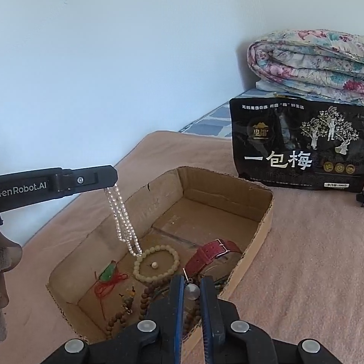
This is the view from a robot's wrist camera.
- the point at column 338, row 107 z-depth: 0.27 meters.
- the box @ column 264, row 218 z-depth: 0.24 meters.
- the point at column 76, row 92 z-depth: 0.45 meters.
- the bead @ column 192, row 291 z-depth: 0.12 meters.
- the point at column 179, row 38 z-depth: 0.65 meters.
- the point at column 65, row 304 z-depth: 0.21 meters.
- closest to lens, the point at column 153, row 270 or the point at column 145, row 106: The point at column 153, row 270.
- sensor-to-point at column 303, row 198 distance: 0.34 meters.
